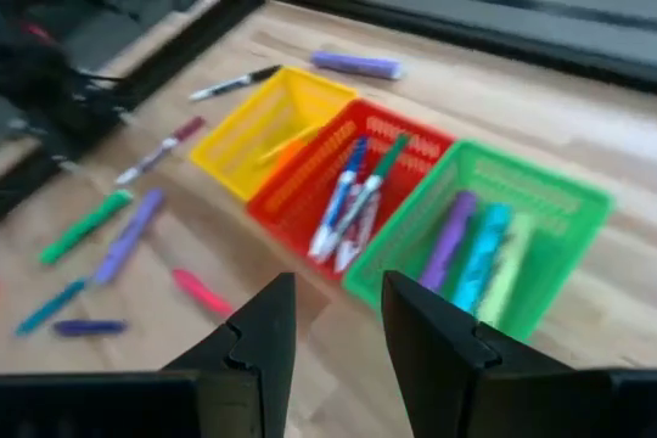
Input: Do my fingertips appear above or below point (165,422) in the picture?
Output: above
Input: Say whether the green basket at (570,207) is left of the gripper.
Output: no
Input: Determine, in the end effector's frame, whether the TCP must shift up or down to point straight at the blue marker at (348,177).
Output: down
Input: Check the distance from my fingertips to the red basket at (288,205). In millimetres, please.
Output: 264
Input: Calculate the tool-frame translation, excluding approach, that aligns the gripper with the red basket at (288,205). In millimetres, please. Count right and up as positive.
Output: -26, -62
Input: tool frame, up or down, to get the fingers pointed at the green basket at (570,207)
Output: down
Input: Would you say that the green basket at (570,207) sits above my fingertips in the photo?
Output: yes
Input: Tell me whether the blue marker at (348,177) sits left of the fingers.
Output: no
